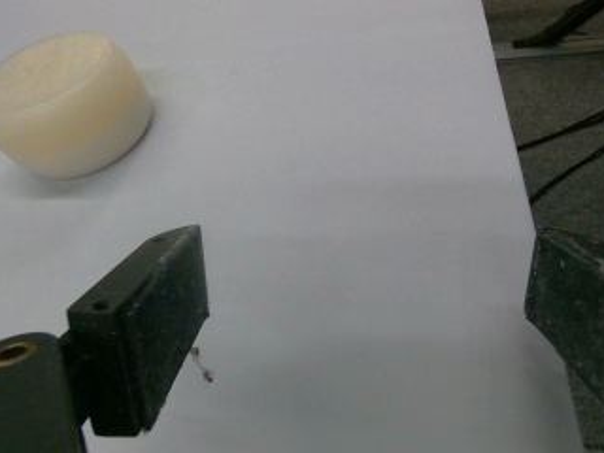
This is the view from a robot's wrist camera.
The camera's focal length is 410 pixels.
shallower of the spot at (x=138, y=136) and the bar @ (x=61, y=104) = the bar @ (x=61, y=104)
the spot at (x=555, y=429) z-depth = 9 cm
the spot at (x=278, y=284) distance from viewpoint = 14 cm
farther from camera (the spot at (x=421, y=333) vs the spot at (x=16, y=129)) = the spot at (x=16, y=129)
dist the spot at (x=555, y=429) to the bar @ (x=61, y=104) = 19 cm
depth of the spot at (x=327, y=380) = 11 cm
